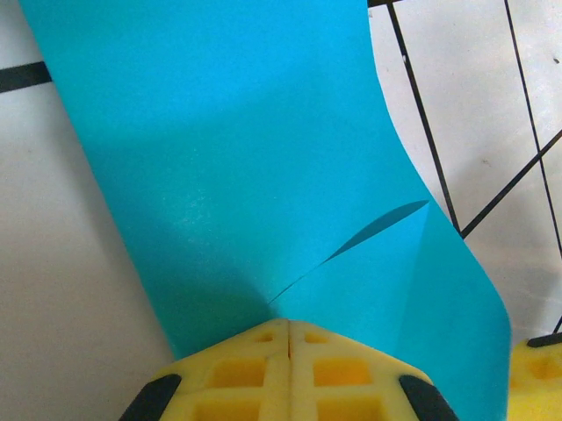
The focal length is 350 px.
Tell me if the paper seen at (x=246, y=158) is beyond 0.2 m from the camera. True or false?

False

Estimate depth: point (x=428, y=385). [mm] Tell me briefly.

From the viewpoint of this photo, point (x=428, y=385) is 61 mm away.

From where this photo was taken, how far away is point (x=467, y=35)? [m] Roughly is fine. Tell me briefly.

Looking through the camera, point (x=467, y=35) is about 0.16 m away.

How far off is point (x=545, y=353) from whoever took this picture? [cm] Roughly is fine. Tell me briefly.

Seen from the camera, point (x=545, y=353) lies at a depth of 13 cm.

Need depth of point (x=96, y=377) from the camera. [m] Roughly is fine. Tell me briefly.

Along the camera's viewing axis, point (x=96, y=377) is 0.07 m out.

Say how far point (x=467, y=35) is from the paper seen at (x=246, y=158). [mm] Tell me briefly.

The paper seen at (x=246, y=158) lies at a distance from point (x=467, y=35) of about 134 mm.

